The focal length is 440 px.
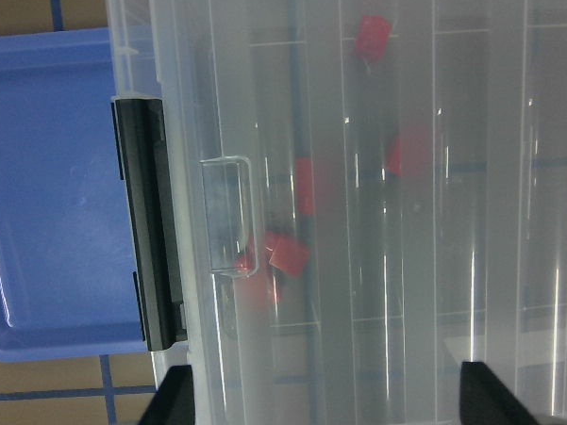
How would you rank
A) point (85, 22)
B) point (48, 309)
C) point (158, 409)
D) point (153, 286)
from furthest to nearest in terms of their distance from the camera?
point (48, 309), point (85, 22), point (153, 286), point (158, 409)

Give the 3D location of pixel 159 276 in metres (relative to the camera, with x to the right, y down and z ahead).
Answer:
(-0.086, 0.045, 0.306)

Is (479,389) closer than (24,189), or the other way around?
(479,389)

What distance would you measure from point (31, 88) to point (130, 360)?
31.0 cm

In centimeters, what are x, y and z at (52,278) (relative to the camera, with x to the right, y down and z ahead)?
(-25.1, 7.2, 47.9)

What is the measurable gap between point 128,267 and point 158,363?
186 mm

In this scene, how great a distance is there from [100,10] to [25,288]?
11.97 inches

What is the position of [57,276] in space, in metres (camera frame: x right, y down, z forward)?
(-0.246, 0.070, 0.478)

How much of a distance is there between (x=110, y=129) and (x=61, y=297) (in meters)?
0.193

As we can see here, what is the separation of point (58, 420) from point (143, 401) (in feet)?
0.342

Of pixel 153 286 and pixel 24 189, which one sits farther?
pixel 24 189

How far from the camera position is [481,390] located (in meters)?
0.127

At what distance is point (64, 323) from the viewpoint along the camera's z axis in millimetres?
488

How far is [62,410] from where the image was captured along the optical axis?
0.509 m

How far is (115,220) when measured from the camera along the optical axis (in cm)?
46.7

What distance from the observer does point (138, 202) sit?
11.61 inches

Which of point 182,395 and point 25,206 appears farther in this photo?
point 25,206

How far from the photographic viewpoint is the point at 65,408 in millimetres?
508

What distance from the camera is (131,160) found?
0.290 metres

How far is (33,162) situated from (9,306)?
0.163 metres

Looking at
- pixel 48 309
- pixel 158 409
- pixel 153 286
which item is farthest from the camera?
pixel 48 309

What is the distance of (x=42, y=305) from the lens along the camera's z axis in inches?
19.06

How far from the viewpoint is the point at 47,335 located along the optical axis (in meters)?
0.483
